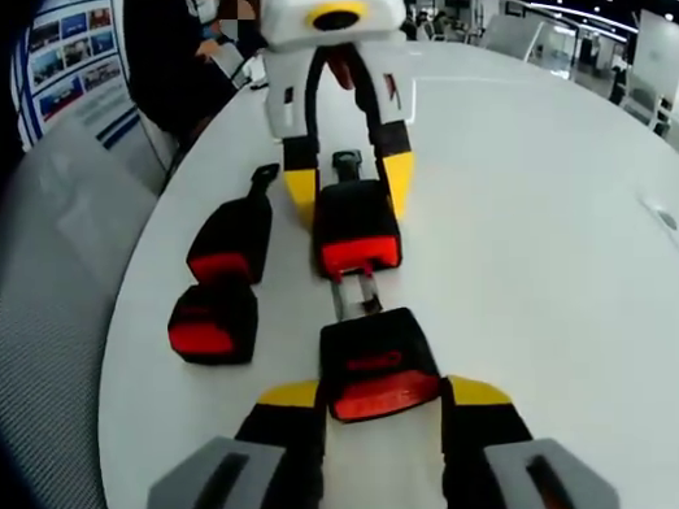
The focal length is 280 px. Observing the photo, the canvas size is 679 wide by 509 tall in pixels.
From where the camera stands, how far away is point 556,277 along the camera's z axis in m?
0.14

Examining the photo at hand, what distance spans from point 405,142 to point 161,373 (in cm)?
22.7

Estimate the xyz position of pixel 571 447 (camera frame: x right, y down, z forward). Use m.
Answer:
(0.115, 0.101, 0.074)

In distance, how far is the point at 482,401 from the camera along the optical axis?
7.5cm

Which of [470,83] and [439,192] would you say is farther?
[470,83]

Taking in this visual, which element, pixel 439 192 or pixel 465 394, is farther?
pixel 439 192

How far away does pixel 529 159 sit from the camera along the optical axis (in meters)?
0.23

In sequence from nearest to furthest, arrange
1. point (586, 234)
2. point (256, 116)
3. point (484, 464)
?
1. point (484, 464)
2. point (586, 234)
3. point (256, 116)

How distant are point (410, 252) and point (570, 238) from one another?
0.14 meters

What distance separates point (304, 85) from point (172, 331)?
167 mm

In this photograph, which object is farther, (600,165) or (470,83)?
(470,83)

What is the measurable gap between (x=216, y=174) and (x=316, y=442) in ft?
1.03

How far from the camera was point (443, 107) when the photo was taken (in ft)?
1.14

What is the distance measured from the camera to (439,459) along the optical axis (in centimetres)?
9.4

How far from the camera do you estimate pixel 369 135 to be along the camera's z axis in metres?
0.17

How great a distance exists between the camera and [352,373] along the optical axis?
108 mm

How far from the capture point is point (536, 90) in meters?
0.44

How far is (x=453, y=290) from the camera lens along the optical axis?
0.15 metres

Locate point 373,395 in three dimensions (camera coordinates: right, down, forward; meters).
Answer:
(0.012, 0.057, 0.100)

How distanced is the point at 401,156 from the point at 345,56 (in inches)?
3.24

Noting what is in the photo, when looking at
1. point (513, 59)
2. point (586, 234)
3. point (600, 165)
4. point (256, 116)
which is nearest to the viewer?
point (586, 234)

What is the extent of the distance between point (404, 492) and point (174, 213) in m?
0.32

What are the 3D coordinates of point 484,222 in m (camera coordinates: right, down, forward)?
(0.108, -0.025, 0.183)
